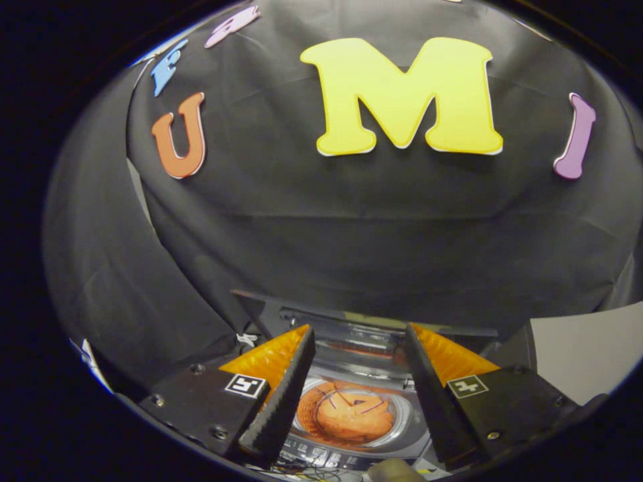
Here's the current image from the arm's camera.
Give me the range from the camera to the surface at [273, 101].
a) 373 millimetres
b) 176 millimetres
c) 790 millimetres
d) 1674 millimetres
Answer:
a
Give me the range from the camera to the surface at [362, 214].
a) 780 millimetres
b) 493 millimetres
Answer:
b
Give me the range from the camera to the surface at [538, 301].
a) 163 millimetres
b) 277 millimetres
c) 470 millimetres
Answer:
c
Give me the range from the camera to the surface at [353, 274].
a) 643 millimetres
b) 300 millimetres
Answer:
a
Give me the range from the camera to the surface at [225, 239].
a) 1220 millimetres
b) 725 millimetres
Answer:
b
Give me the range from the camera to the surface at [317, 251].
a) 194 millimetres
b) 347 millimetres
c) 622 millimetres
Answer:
c
